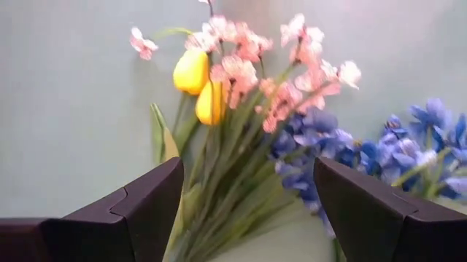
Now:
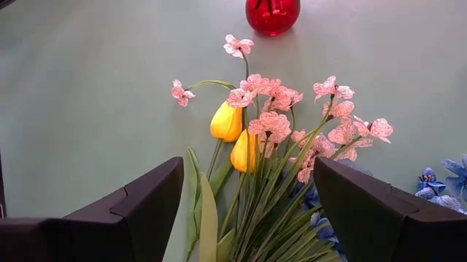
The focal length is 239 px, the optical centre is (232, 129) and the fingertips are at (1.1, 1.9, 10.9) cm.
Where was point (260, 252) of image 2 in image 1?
[226, 201]
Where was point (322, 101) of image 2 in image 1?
[289, 44]
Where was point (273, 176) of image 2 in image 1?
[238, 126]
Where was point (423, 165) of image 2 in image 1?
[388, 111]
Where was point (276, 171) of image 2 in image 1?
[241, 121]
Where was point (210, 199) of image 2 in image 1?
[174, 153]
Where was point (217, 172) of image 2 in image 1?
[182, 126]
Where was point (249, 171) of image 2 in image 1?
[215, 123]
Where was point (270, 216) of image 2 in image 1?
[235, 167]
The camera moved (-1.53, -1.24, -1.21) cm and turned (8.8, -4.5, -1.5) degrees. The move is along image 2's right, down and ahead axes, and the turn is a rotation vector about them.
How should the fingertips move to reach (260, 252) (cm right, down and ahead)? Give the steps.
Same point in image 1: (226, 201)
Lens distortion: small
Without the rotation = (226, 201) rotated by (-8.8, 4.5, 1.5) degrees = (243, 243)
Parallax in x = 243 − 260 = -17 px
Pixels from centre = 243 − 232 = 11 px
Depth = (focal length × move right − pixels from centre × move ahead) / parallax = (239 × (-1.53) − 11 × (-1.21)) / (-17) = (-365.67 − (-13.31)) / (-17) = -352.36 / (-17) = 20.7 cm
Right of the camera = (x − centre x) × depth / focal length = (260 − 232) × 20.7 / 239 = 2.4 cm
Down from the camera = (y − centre y) × depth / focal length = (252 − 129) × 20.7 / 239 = 10.7 cm
From the fingertips = (right, down, depth) − fingertips = (2.4, 10.7, 20.7) − (1.1, 1.9, 10.9) = (1.3, 8.8, 9.8) cm
Between the fingers? no
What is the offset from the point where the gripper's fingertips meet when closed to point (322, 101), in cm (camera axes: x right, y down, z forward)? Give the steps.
Same point in image 1: (289, 44)
Lens distortion: small, but the parallax is too slight for a reliable depth
Estimated depth ≈ 26.5 cm
Right of the camera = (x − centre x) × depth / focal length = (322 − 232) × 26.5 / 239 = 10.0 cm
Down from the camera = (y − centre y) × depth / focal length = (101 − 129) × 26.5 / 239 = -3.1 cm
From the fingertips = (right, down, depth) − fingertips = (10.0, -3.1, 26.5) − (1.1, 1.9, 10.9) = (8.9, -5.0, 15.6) cm
Between the fingers? no
